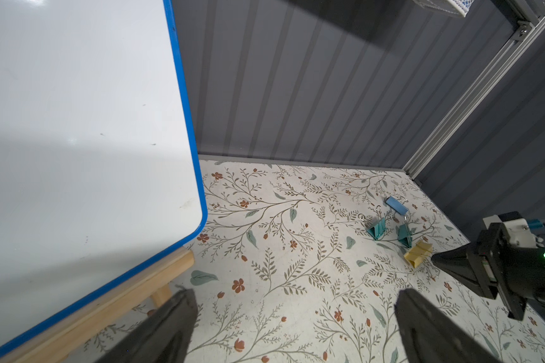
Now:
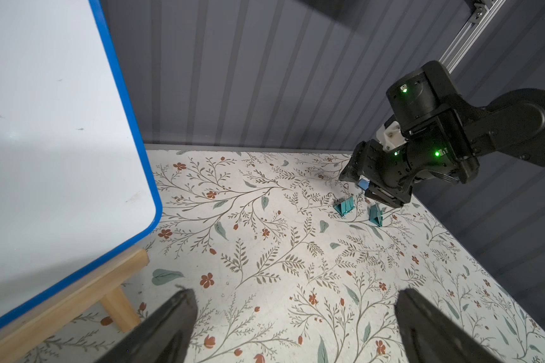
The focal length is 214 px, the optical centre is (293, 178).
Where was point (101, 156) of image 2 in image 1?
[165, 167]
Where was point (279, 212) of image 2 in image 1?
[307, 225]
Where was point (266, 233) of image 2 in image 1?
[294, 244]
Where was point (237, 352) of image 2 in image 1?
[264, 359]
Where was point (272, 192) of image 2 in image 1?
[300, 205]
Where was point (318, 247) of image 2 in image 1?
[344, 264]
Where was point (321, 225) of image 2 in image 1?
[348, 242]
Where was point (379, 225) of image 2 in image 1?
[408, 246]
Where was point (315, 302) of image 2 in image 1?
[341, 319]
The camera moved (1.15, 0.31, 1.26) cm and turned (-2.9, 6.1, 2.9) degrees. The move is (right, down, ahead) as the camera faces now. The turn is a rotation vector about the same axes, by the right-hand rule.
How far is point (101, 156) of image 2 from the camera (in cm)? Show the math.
Same point in image 1: (165, 167)
Lens distortion: small
Corrected for the turn = (165, 167) rotated by (2.9, -6.1, -2.9) degrees = (131, 162)
Parallax in x = 131 - 101 = 30 px
Pixels from centre = 131 - 293 = -162 px
Depth = (focal length * move right - pixels from centre * move ahead) / parallax = (214 * 1.15 - (-162) * 1.26) / 30 = (246.1 - (-204.12)) / 30 = 450.22 / 30 = 15.0 cm
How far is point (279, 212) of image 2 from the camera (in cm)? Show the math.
Same point in image 1: (307, 225)
Lens distortion: small
Corrected for the turn = (307, 225) rotated by (2.9, -6.1, -2.9) degrees = (286, 213)
Parallax in x = 286 - 279 = 7 px, too small to triangulate
Depth ≈ 38.1 cm
